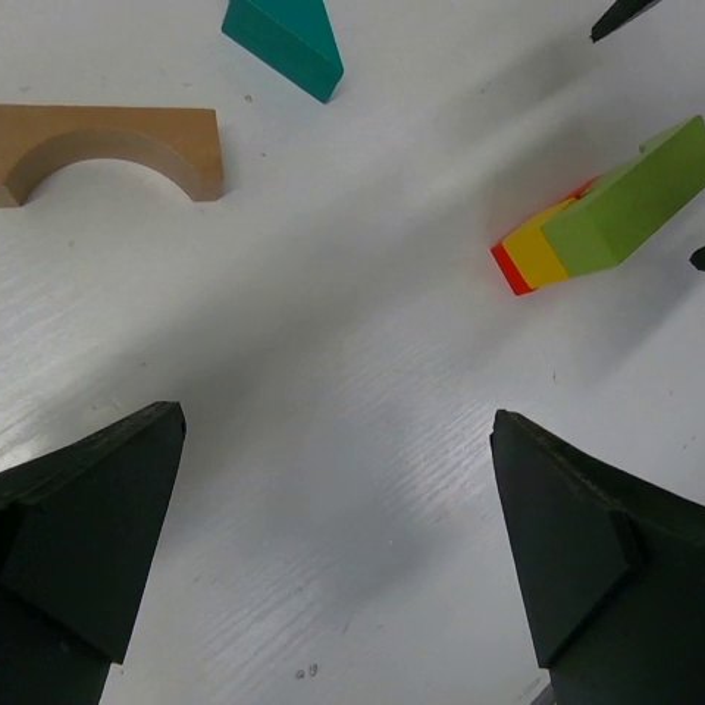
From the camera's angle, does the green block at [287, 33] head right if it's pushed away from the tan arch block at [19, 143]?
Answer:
yes
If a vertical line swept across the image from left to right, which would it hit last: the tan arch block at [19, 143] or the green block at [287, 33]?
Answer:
the green block
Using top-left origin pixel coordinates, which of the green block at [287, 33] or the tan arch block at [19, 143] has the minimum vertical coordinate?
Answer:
the green block
